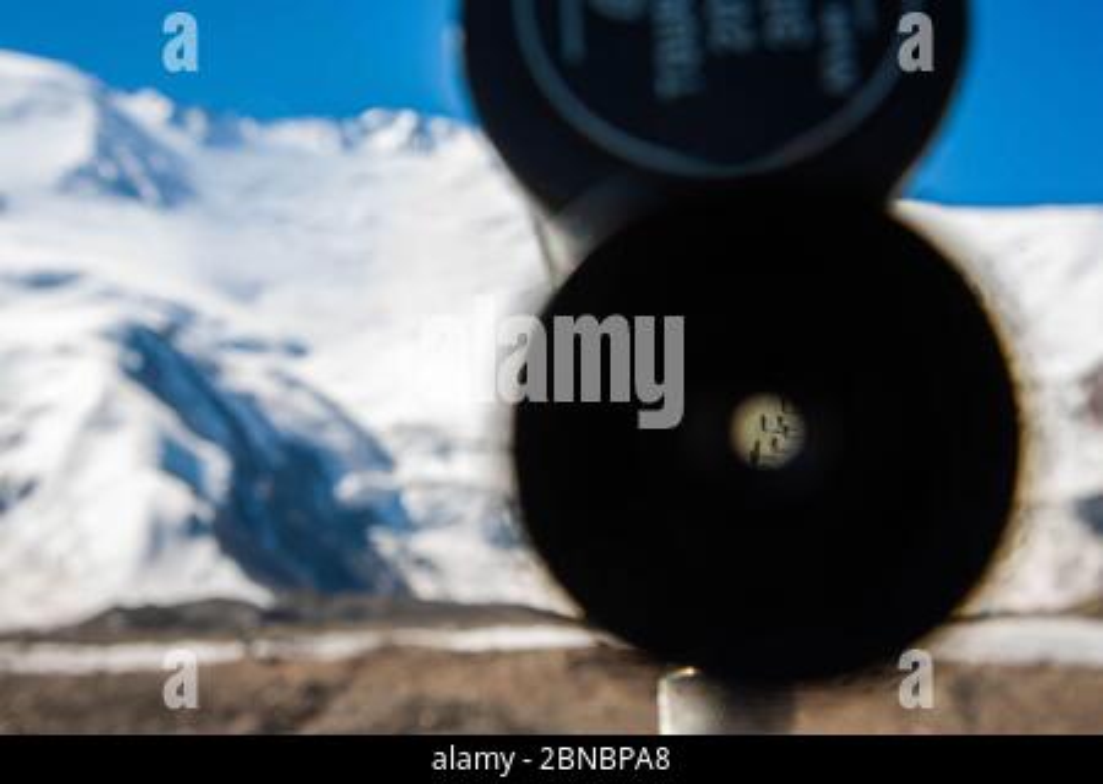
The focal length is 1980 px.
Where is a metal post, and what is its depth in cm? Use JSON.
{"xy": [721, 706], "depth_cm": 25.4}
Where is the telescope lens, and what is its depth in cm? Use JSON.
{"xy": [775, 442], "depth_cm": 23.6}
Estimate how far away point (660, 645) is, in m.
0.221
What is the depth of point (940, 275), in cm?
21.8
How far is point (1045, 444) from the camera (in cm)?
21.7
